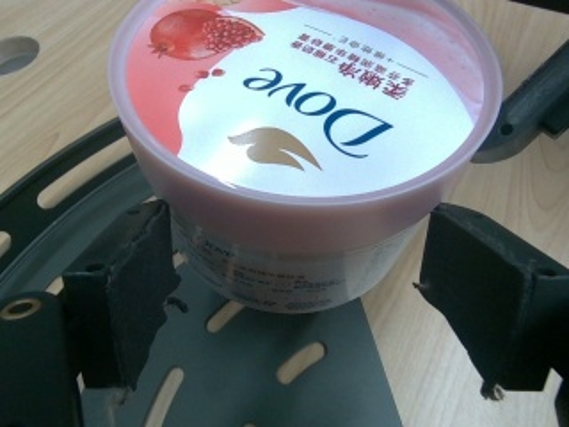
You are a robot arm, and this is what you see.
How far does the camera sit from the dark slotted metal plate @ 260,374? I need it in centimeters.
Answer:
17.1 cm
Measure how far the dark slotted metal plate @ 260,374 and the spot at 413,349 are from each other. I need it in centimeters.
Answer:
7.0 cm
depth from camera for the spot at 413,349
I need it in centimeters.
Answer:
17.9 cm
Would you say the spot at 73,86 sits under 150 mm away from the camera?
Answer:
no
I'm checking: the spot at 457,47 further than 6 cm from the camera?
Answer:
yes
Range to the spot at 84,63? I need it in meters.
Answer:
0.291 m
